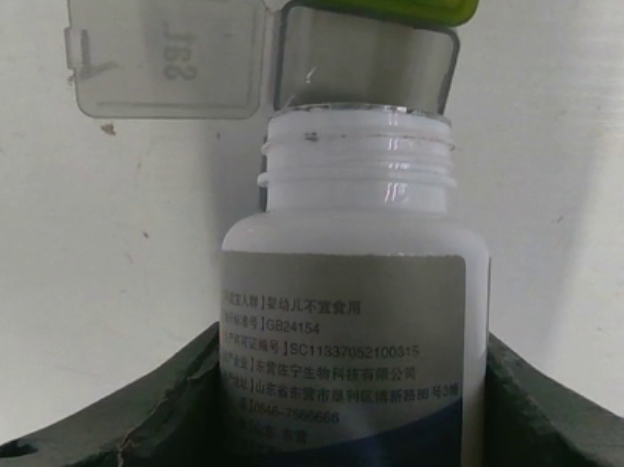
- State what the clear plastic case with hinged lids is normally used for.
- It is normally used for sorting and storing pills by day of the week.
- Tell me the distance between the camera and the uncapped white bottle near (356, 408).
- Its depth is about 9.5 centimetres.
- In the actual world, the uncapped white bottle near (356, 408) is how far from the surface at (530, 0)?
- Estimated: 10.2 centimetres.
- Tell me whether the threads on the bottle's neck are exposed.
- Yes, they are exposed.
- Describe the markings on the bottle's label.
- The label has lines of dark printed Chinese text with some numbers on a grey background, and a blue area near the bottom.
